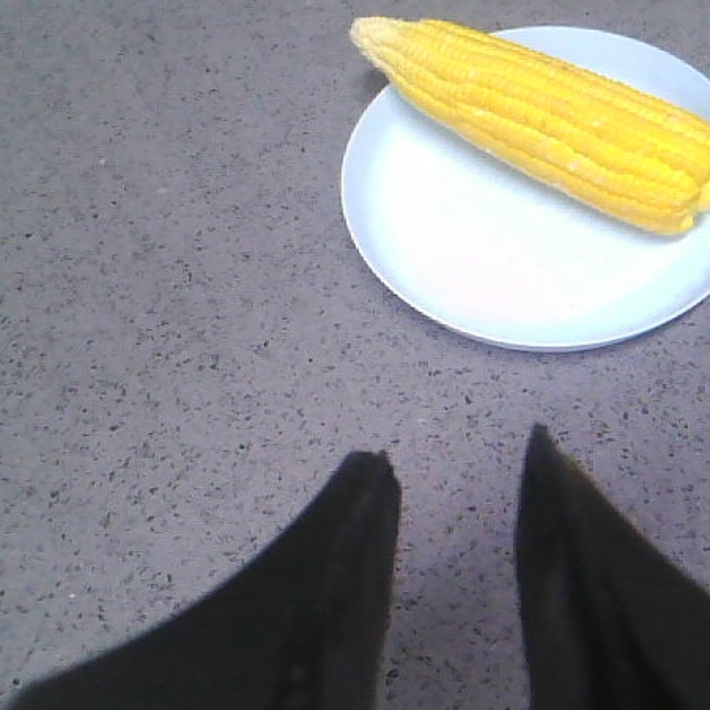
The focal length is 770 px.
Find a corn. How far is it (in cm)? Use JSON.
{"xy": [624, 151], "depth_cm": 31.1}
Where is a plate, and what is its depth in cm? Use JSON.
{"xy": [501, 258], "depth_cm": 33.8}
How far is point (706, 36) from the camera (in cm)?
40.7
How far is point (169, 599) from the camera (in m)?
0.275
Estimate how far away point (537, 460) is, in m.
0.120
